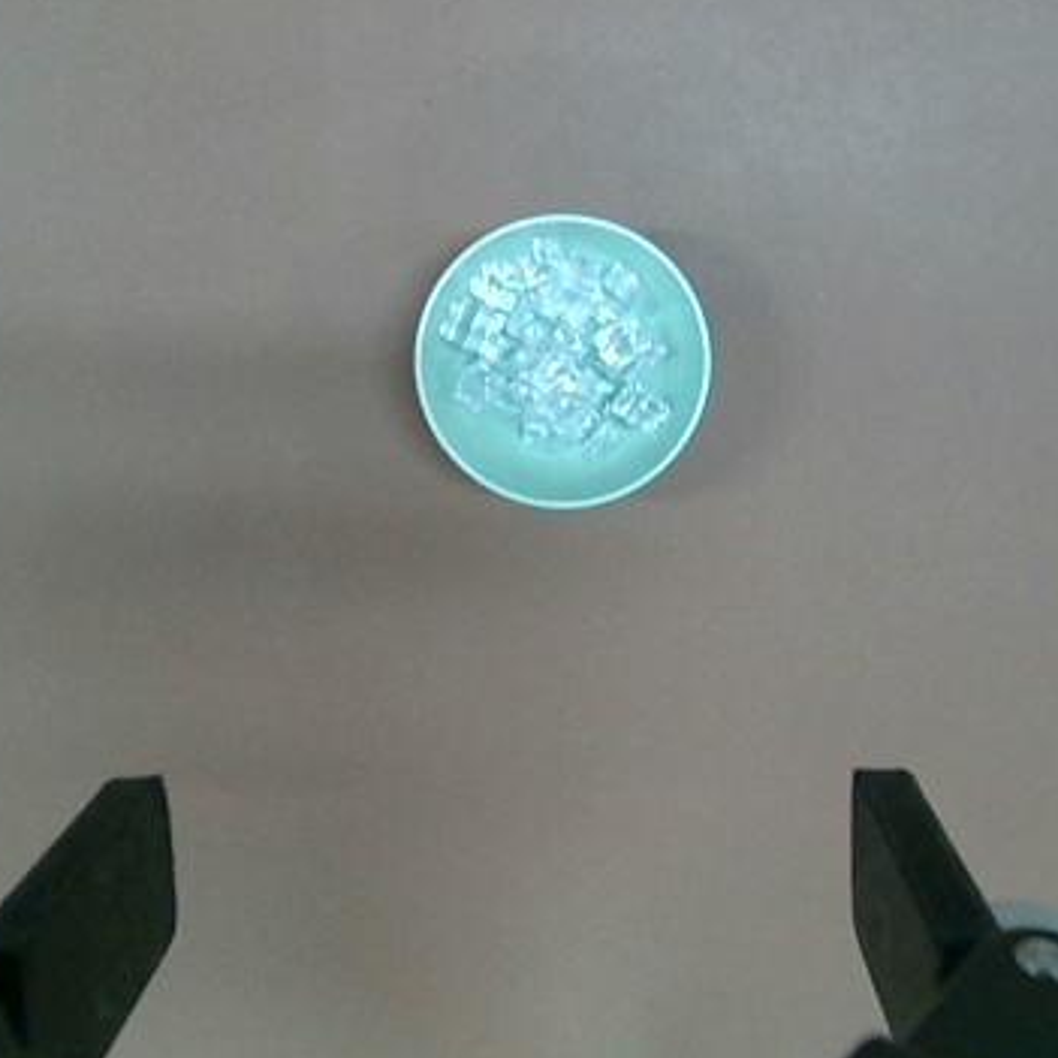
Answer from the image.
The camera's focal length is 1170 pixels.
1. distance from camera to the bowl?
The bowl sits about 56.4cm away.
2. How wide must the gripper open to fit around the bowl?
That'd be about 13.7cm.
